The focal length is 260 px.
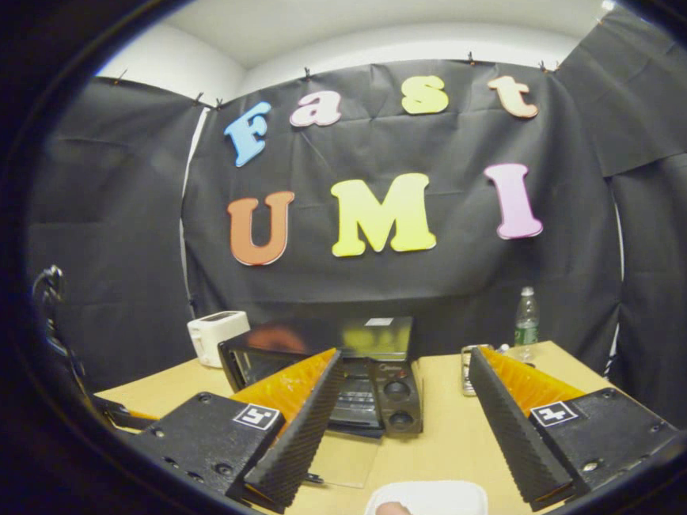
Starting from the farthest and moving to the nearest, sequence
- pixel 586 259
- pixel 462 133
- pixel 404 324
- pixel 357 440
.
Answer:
pixel 462 133 > pixel 586 259 > pixel 404 324 > pixel 357 440

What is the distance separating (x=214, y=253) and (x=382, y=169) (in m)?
0.800

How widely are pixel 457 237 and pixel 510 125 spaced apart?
1.945 feet

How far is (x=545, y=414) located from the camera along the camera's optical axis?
4.9 cm

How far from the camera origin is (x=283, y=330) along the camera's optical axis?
0.520 metres

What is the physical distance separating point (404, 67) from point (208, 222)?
3.968 ft

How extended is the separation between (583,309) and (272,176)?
133.9cm

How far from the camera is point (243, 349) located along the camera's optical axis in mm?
403

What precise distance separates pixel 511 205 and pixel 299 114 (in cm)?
97.9

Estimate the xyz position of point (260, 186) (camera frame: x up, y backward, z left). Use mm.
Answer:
(327, -989, 357)

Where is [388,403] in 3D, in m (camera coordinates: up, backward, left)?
(-0.242, -0.311, -0.051)

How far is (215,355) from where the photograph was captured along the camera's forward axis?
67.8 cm

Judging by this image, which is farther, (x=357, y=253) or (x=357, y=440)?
(x=357, y=253)

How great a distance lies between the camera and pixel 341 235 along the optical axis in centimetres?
88.1

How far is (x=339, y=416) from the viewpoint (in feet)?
1.207

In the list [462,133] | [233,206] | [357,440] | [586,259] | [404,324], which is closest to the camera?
[357,440]

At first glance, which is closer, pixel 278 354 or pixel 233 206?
pixel 278 354

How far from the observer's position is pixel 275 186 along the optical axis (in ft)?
3.197

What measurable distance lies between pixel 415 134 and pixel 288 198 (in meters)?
0.555

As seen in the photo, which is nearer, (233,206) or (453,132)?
(453,132)

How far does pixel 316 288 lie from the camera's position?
895 mm

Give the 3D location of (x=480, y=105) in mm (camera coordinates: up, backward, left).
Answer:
(723, -757, -518)

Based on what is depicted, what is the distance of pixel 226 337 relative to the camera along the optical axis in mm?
755
